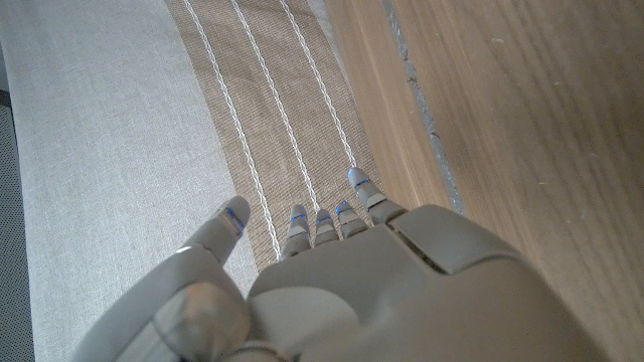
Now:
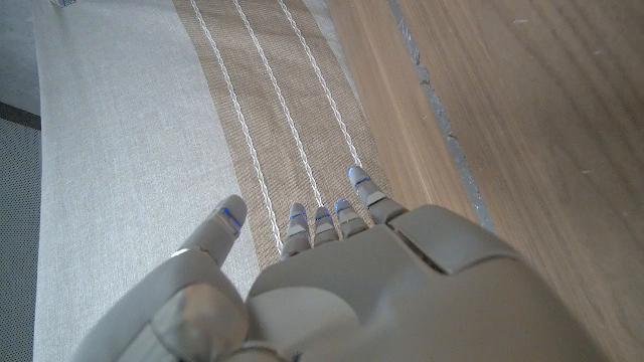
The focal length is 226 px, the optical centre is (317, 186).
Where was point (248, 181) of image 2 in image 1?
[237, 166]
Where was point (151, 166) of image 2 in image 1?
[137, 151]
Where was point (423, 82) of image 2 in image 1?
[410, 79]
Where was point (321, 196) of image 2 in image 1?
[311, 181]
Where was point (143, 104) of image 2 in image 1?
[123, 84]
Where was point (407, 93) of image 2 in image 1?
[395, 85]
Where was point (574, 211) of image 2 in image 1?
[530, 214]
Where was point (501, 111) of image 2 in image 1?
[478, 119]
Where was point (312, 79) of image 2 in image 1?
[301, 61]
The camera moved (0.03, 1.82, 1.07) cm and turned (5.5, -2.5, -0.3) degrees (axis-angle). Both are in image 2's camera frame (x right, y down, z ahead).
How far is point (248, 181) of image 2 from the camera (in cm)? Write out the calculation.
Match in image 1: (237, 166)
Lens distortion: small
Corrected for the turn = (237, 166) rotated by (-5.5, 2.5, 0.3) degrees = (248, 187)
Parallax in y = 187 - 181 = 6 px, too small to triangulate
Depth by eye ≈ 51.1 cm
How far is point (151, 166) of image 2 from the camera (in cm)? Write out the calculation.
Match in image 1: (137, 151)
Lens distortion: small
Corrected for the turn = (137, 151) rotated by (-5.5, 2.5, 0.3) degrees = (154, 173)
Parallax in y = 173 - 166 = 7 px, too small to triangulate
Depth by eye ≈ 55.1 cm
